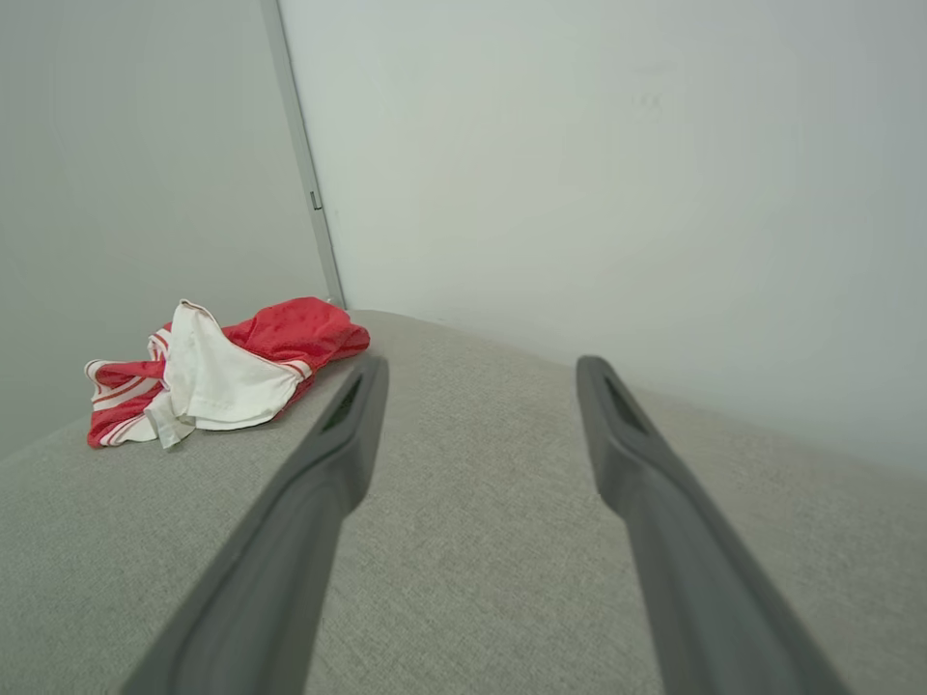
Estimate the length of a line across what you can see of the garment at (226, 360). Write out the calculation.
Real size ≈ 27.6 cm
Edge pixels: (94, 395), (359, 326)
Size in the image = √((359 - 94)² + (395 - 326)²) = 274 px
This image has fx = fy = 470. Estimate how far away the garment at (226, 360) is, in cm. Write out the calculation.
Depth = focal length × real size / size in the image = 470 × 27.6 / 274 = 47.3 cm
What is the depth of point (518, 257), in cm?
70.1
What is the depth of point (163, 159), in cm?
74.1
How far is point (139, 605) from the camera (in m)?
0.278
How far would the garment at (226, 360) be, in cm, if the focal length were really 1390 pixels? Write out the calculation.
Depth = focal length × real size / size in the image = 1390 × 27.6 / 274 = 140.0 cm
